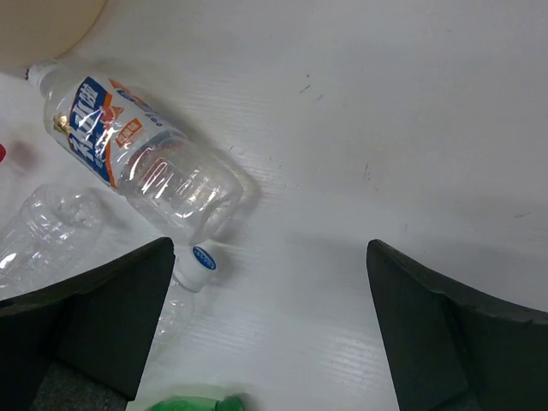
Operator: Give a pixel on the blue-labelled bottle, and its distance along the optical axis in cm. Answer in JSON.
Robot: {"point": [137, 158], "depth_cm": 24}
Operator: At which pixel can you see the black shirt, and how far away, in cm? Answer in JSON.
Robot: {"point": null, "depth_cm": null}
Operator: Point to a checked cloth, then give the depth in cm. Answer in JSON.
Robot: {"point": null, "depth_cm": null}
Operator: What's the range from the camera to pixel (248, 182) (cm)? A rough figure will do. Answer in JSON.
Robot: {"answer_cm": 29}
